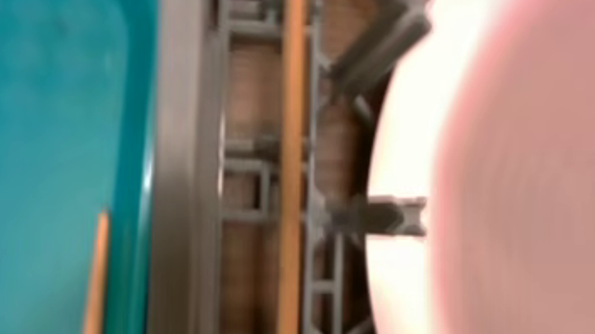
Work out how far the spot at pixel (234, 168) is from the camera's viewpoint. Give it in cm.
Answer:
Approximately 21.0 cm.
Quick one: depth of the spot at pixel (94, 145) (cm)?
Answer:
Approximately 21.5 cm.
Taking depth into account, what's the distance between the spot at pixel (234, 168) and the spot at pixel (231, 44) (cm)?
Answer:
Approximately 4.9 cm.
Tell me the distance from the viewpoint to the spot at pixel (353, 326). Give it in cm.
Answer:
Approximately 21.3 cm.
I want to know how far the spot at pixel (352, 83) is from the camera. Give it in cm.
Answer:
Approximately 19.3 cm.
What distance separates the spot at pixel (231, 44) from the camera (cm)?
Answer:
Approximately 21.9 cm.
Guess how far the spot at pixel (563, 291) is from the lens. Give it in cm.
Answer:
Approximately 21.2 cm.
